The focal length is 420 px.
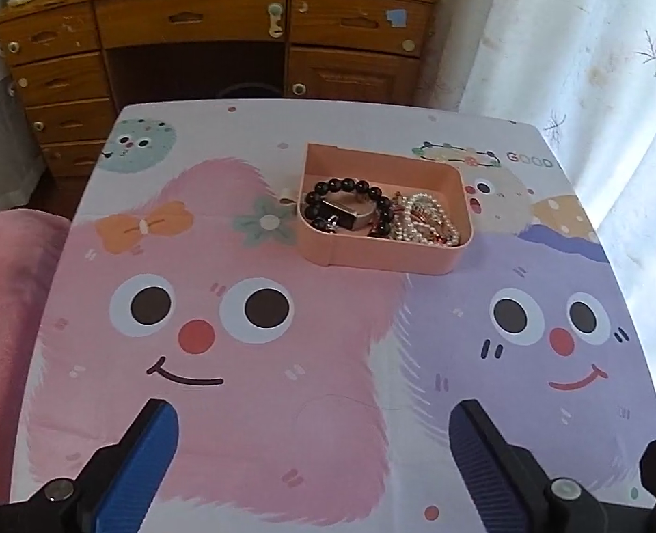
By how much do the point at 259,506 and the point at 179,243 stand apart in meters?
0.272

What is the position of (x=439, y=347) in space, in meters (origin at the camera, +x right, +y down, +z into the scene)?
(0.105, 0.075, 0.381)

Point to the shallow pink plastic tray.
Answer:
(374, 256)

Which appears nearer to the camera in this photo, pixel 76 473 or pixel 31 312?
pixel 76 473

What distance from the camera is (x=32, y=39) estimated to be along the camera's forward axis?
0.817m

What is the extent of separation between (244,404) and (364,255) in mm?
180

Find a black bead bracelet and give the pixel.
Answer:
(347,191)

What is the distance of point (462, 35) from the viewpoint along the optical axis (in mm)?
726

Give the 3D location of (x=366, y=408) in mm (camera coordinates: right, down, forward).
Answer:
(33, 121, 342)

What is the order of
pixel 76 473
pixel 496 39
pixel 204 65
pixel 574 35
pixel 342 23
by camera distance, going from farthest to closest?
pixel 204 65, pixel 342 23, pixel 496 39, pixel 574 35, pixel 76 473

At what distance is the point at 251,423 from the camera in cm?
32.5

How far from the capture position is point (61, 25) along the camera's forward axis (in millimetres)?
809

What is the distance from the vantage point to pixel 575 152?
1.763ft

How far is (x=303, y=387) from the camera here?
34.8cm

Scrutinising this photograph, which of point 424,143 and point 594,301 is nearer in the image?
point 594,301

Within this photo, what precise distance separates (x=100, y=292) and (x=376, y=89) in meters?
0.905

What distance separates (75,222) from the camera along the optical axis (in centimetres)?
42.7

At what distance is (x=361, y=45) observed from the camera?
942 millimetres

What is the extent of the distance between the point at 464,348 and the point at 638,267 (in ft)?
0.883
